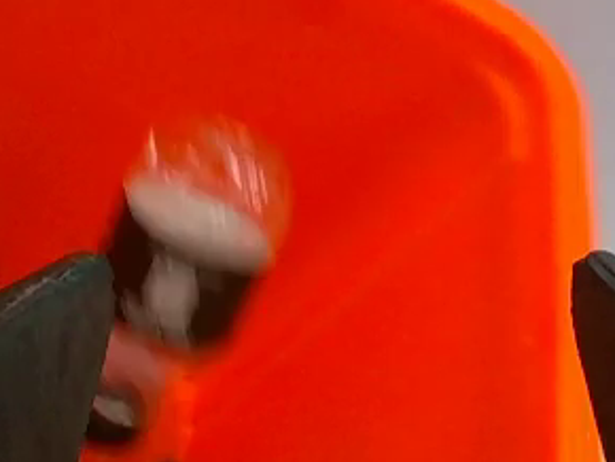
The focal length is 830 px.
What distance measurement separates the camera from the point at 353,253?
41.2cm

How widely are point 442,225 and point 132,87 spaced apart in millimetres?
157

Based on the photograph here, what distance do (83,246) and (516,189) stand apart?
258 millimetres

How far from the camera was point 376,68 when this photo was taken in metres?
0.36

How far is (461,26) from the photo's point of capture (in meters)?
0.34

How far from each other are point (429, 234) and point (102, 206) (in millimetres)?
185

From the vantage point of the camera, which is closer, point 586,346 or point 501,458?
point 586,346

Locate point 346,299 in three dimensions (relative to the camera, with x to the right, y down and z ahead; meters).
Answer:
(0.020, 0.033, 0.406)

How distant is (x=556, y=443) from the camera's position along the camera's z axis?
25.0 cm

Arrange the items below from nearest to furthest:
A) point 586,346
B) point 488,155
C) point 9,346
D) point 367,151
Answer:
1. point 9,346
2. point 586,346
3. point 488,155
4. point 367,151

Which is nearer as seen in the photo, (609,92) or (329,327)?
(329,327)

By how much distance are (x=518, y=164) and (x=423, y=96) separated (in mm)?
56

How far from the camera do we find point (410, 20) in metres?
0.34

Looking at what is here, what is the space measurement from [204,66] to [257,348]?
166 millimetres

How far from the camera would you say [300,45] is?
35.6 cm

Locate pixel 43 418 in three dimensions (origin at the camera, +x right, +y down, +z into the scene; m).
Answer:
(-0.038, 0.027, 0.125)

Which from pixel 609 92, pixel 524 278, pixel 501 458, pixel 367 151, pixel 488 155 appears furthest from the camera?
pixel 609 92

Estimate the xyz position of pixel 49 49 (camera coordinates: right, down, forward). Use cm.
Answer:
(-11.6, -8.2, 37.9)

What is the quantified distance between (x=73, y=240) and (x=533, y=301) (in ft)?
0.93

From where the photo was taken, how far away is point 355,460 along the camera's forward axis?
339 mm

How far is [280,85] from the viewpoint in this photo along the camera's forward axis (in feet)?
1.22

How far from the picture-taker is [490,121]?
349 millimetres
